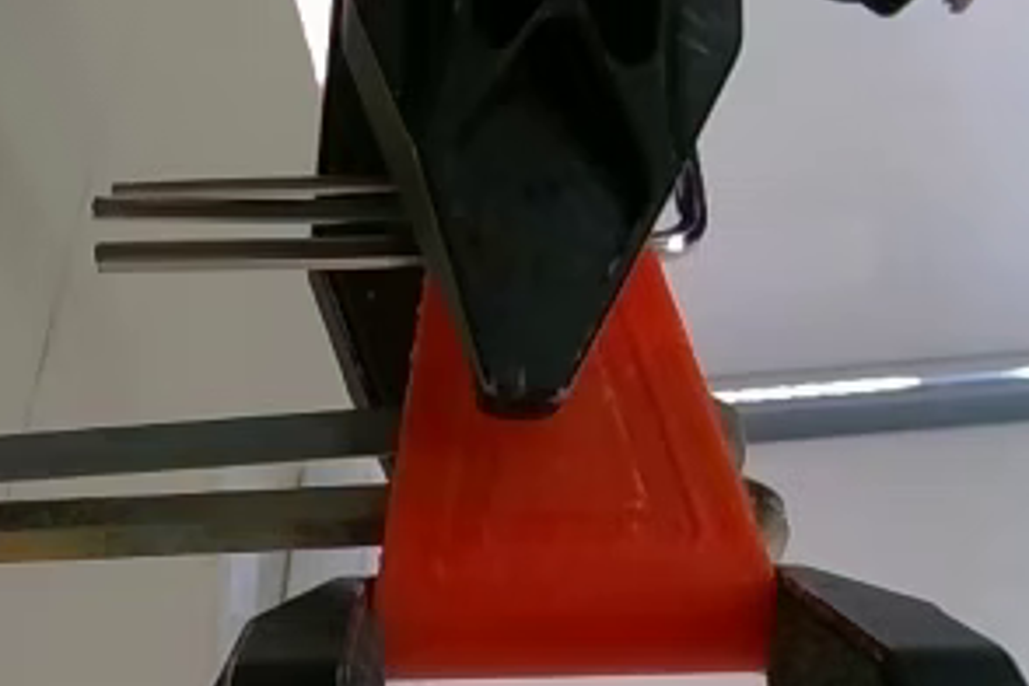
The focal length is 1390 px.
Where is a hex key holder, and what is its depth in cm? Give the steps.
Pixel: (565, 519)
Endpoints: (394, 469), (733, 462)
Span in pixels = sqrt((733 - 394)**2 + (469 - 462)**2) = 339 px
Physical span ~ 2.4 cm
Depth = focal length * physical span / span in pixels = 1390 * 2.4 / 339 = 9.8 cm
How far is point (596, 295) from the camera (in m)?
0.100
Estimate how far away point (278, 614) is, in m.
0.092
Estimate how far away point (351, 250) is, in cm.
12.1
